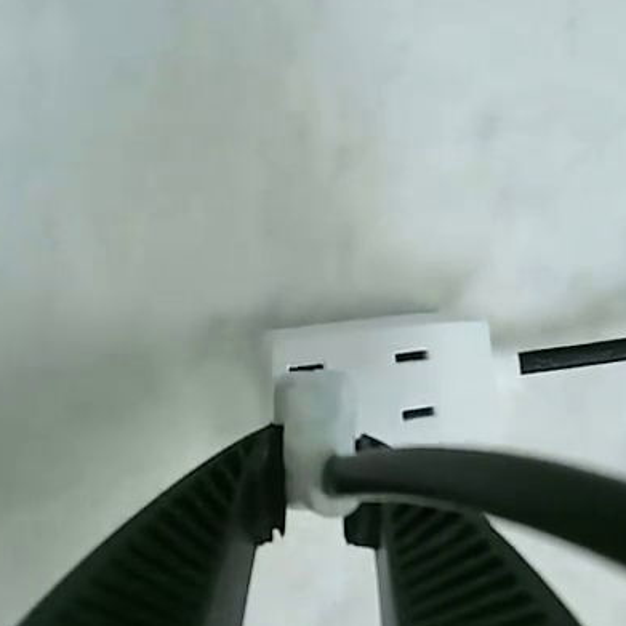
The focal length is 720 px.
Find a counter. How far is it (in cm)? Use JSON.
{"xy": [64, 191], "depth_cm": 15.8}
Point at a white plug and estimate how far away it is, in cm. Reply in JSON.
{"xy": [309, 433], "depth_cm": 12.0}
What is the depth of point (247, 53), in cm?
16.4
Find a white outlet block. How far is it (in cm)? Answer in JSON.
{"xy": [449, 385], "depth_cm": 14.7}
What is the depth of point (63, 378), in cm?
15.7
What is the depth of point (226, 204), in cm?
16.3
